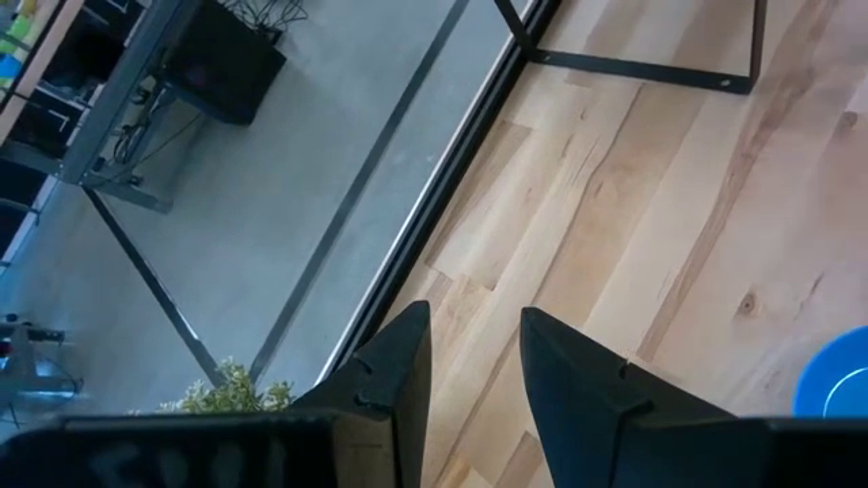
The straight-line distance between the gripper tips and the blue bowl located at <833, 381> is 263 mm.
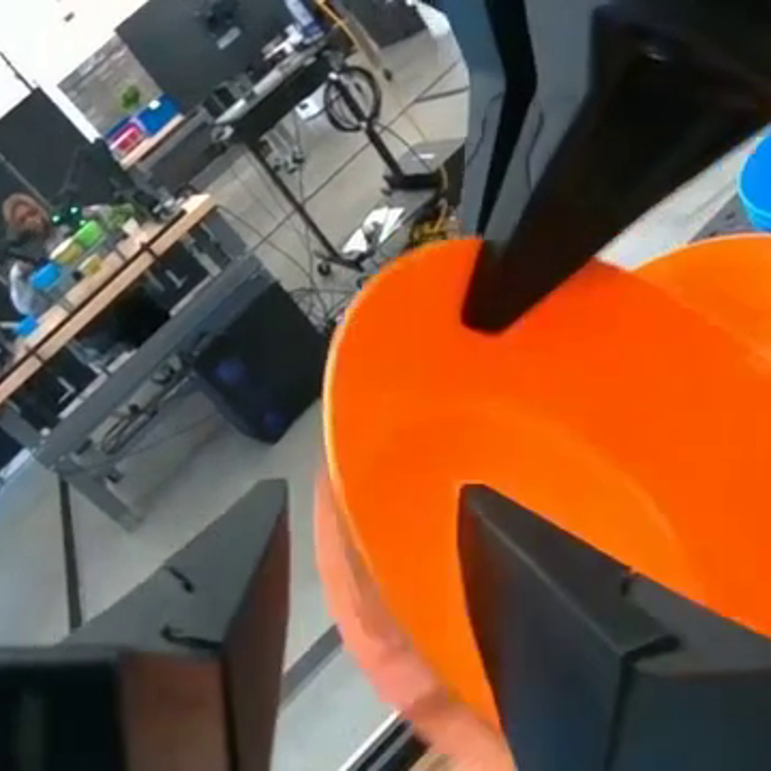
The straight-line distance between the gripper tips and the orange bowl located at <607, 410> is 91 mm.
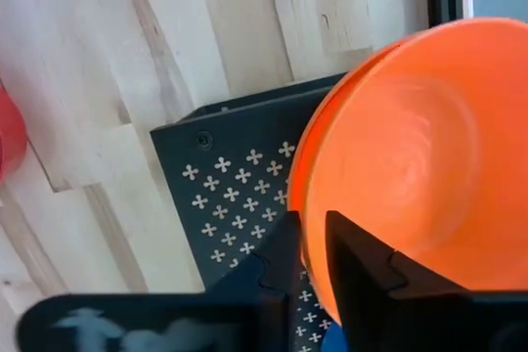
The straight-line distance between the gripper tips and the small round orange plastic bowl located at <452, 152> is 82 mm.
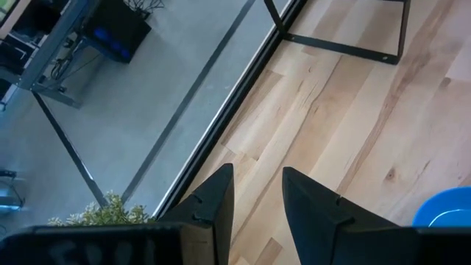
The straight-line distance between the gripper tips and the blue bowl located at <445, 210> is 273 mm.
